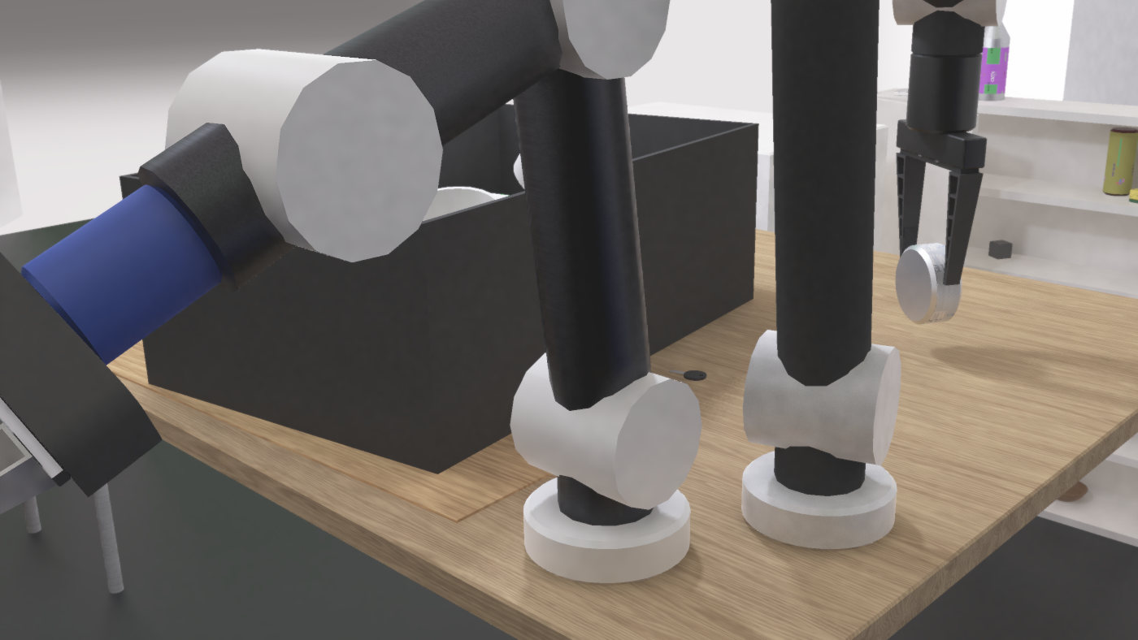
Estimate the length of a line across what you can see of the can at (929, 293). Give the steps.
True size ≈ 8.3 cm
Endpoints: (929, 244), (929, 323)
Size in pixels = 323 - 244 = 79 px
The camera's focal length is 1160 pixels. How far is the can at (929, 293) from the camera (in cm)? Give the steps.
Depth = focal length * true size / size in pixels = 1160 * 8.3 / 79 = 121.9 cm
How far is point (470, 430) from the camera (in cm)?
102.1
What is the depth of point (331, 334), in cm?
102.5
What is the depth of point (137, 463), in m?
2.914
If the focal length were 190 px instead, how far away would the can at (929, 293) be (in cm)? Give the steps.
Depth = focal length * true size / size in pixels = 190 * 8.3 / 79 = 20.0 cm
